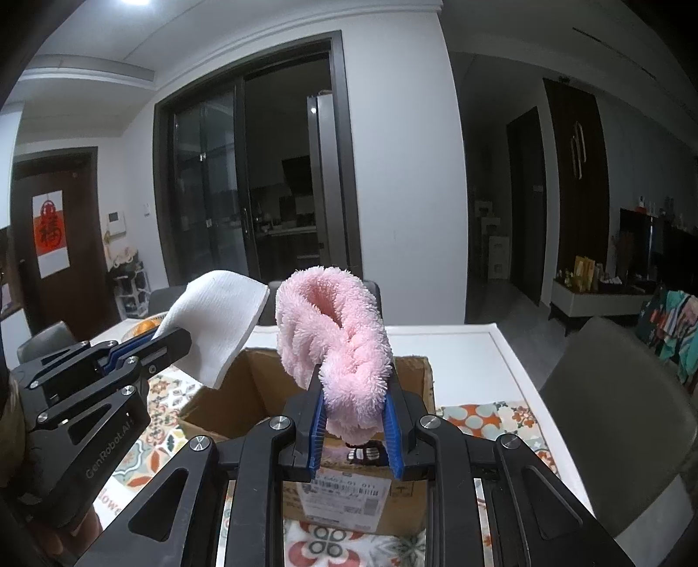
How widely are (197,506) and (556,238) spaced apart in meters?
2.683

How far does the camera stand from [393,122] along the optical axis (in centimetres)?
116.1

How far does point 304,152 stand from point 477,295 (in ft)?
9.178

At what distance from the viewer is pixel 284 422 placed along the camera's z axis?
7.5cm

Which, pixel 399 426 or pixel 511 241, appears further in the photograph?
pixel 511 241

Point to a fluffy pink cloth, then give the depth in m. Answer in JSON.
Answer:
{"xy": [336, 332], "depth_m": 0.112}

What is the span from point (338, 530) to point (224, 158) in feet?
6.378

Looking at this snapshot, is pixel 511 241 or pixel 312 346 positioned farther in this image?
pixel 511 241

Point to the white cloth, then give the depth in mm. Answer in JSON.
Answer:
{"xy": [218, 323], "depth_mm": 157}

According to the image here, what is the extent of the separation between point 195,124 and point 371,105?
1305mm

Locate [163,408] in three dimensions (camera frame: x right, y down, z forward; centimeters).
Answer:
(-37.3, 21.1, 40.3)

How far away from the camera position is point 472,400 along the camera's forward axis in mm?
392

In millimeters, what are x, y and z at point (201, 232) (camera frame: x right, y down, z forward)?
(-1108, -499, 1710)

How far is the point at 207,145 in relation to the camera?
1.461m

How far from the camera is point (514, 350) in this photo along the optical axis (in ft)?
5.592

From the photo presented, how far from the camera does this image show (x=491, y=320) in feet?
7.129

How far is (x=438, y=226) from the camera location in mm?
1317

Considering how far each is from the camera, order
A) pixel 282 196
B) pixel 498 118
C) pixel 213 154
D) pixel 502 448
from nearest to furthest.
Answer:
pixel 502 448 → pixel 213 154 → pixel 498 118 → pixel 282 196

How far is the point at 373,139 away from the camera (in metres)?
1.214
